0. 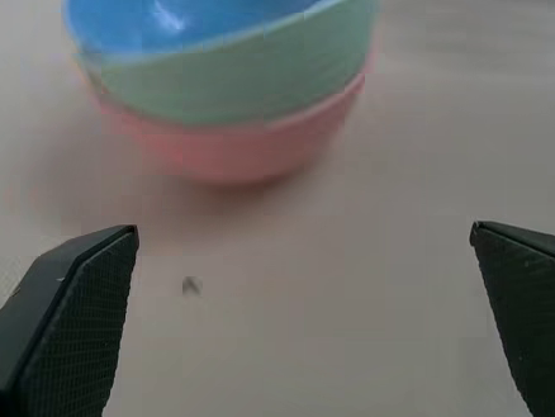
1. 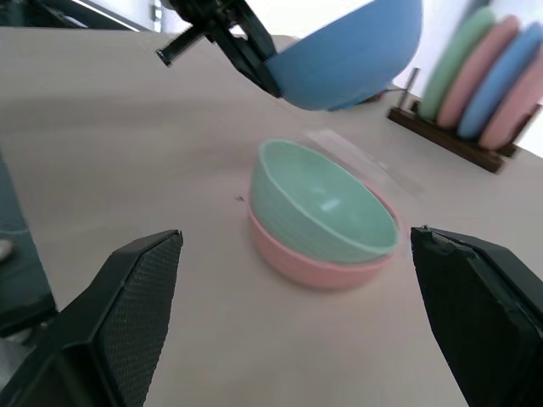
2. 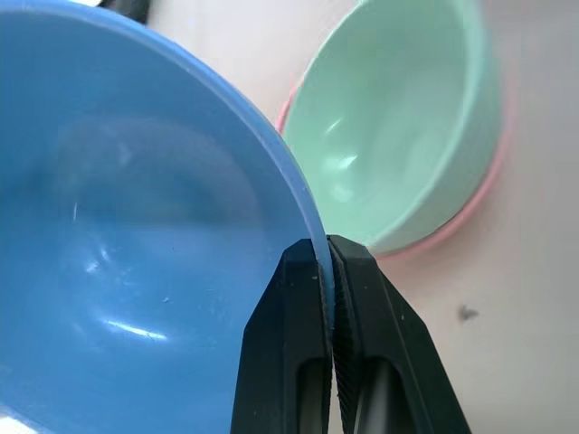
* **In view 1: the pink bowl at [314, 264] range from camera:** 24.4 centimetres
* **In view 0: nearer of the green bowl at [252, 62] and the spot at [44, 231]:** the green bowl at [252, 62]
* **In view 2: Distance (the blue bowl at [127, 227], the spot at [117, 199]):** 1.2 centimetres
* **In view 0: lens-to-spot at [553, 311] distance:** 7.6 centimetres
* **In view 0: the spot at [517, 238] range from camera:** 8.9 centimetres
